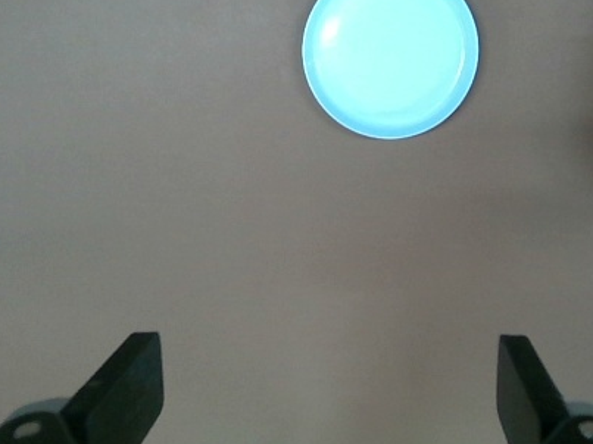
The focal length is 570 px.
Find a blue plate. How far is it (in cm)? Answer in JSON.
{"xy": [392, 36], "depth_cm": 61.0}
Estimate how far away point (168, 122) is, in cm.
64.4
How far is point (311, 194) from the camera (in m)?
0.650
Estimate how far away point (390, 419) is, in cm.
69.0
